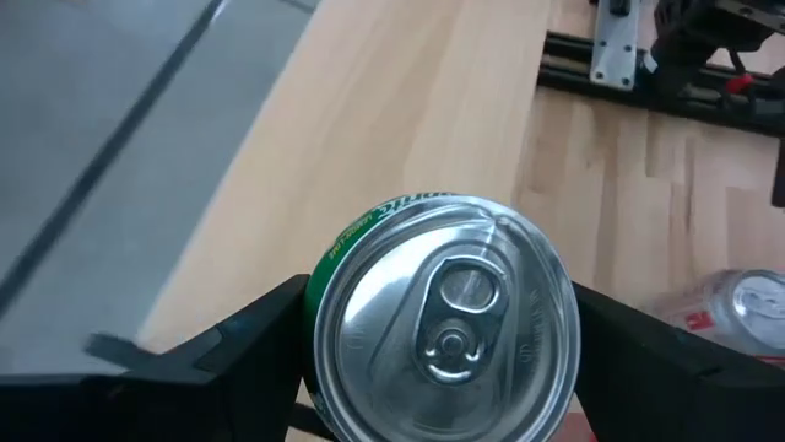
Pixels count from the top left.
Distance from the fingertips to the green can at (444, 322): 3.3 cm.
